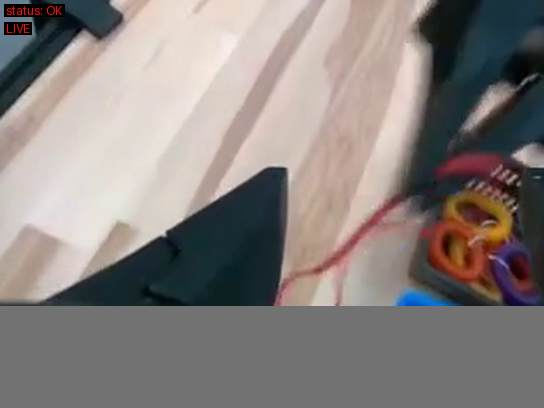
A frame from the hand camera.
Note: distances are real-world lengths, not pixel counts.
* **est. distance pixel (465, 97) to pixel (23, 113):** 31.4cm.
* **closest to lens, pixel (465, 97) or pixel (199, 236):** Pixel (199, 236).
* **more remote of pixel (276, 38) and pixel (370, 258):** Pixel (276, 38).
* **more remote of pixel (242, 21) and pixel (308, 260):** Pixel (242, 21).
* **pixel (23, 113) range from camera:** 38.7cm.
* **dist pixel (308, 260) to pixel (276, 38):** 18.2cm.
